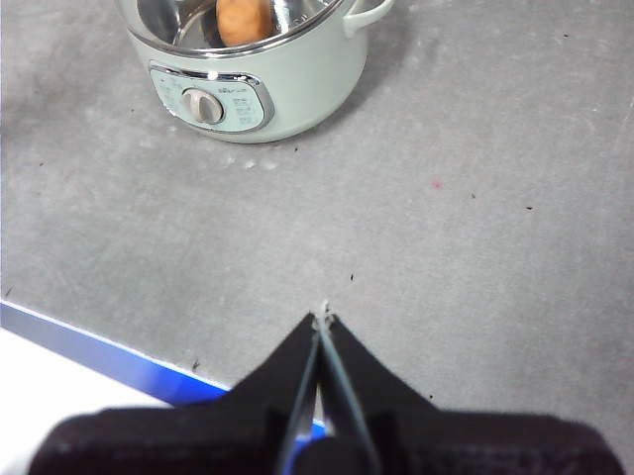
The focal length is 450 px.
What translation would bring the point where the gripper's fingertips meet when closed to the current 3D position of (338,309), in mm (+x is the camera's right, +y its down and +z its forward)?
(12, 41, 274)

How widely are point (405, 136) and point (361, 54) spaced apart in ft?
0.316

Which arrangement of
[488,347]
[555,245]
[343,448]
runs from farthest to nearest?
[555,245] > [488,347] > [343,448]

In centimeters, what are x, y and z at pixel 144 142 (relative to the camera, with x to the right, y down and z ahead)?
(-20.8, -10.7, 51.6)

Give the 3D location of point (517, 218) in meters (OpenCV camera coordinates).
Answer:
(0.184, -0.017, 0.428)

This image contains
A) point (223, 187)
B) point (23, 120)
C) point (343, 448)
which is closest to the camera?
point (343, 448)

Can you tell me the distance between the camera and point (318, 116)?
0.465m

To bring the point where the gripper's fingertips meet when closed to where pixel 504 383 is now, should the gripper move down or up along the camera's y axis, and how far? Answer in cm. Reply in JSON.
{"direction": "down", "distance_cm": 9.4}

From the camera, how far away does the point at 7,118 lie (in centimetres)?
55.3

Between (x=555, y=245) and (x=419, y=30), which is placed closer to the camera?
(x=555, y=245)

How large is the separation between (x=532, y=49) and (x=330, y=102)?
0.252 m

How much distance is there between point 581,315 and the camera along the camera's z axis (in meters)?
0.383

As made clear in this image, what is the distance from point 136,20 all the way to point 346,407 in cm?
44.4

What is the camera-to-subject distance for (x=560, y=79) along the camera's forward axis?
495 millimetres

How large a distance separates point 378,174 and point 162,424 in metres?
0.428

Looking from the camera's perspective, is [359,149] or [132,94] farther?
[132,94]

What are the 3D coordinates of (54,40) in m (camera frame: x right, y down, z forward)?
(-0.368, -0.267, 0.609)

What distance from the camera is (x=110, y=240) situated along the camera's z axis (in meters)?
0.462

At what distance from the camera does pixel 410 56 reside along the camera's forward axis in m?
0.533

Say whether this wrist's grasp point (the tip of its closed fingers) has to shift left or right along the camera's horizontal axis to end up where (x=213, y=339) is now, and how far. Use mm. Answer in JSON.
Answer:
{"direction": "left", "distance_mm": 101}

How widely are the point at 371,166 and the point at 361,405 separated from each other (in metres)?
0.407

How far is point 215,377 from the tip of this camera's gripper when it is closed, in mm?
291

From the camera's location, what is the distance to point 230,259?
440 mm

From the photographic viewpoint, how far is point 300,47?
389 millimetres

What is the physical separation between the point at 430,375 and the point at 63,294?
13.97 inches

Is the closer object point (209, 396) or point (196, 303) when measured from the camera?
point (209, 396)

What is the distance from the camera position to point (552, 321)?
1.257 ft
